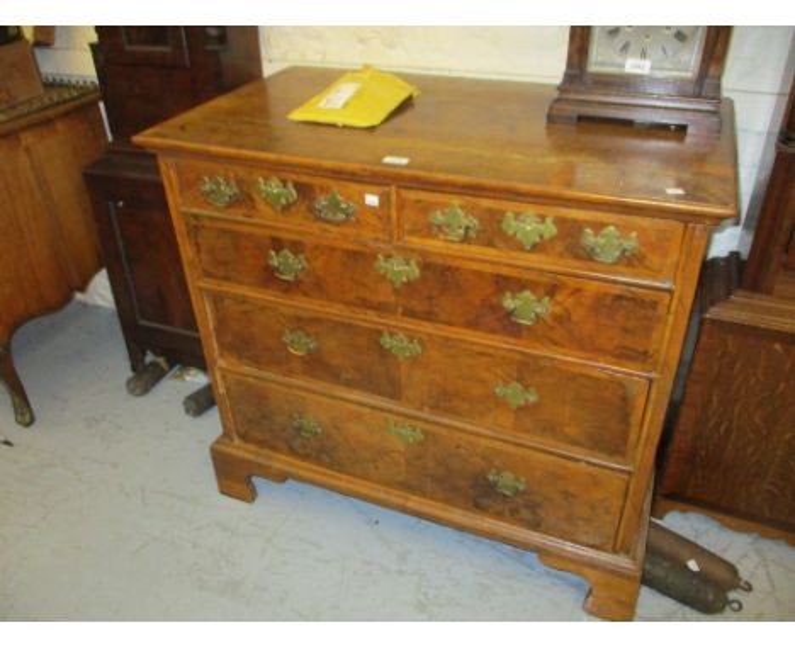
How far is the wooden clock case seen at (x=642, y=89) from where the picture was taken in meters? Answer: 1.67 m
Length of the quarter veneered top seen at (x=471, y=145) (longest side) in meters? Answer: 0.93 m
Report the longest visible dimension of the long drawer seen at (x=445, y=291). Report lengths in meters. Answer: 0.75 m
